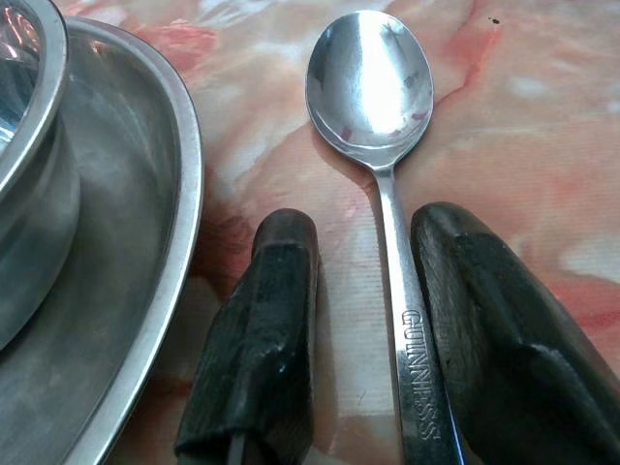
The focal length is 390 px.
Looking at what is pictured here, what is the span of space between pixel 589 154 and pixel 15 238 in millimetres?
147

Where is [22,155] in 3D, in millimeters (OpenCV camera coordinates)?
(-47, -12, 64)

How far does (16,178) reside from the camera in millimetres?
65

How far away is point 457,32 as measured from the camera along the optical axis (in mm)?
145

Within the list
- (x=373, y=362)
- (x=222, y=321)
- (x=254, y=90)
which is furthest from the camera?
(x=254, y=90)

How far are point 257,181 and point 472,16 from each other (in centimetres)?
10.9

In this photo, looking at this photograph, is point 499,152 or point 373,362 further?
point 499,152

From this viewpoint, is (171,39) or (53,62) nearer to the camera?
(53,62)

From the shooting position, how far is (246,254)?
0.338 ft

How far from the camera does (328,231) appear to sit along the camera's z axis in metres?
0.114

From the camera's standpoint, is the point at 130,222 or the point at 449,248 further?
the point at 130,222

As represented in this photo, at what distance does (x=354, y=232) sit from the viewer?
111 millimetres

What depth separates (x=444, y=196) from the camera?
115 millimetres

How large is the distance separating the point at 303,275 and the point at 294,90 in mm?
86

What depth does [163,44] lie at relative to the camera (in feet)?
0.552

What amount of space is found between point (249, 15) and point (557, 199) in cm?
14.4

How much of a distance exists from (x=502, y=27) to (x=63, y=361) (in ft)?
0.581

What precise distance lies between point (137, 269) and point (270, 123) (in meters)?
0.061

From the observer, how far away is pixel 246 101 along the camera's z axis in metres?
0.137

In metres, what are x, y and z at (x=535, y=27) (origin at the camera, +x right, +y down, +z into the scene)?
(0.084, -0.075, 0.145)

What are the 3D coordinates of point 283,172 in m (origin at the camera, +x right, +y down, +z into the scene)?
(-0.008, -0.017, 0.117)

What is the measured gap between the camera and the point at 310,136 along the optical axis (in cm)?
12.2

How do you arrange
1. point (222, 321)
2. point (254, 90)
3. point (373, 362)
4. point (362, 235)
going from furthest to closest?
point (254, 90) → point (362, 235) → point (373, 362) → point (222, 321)
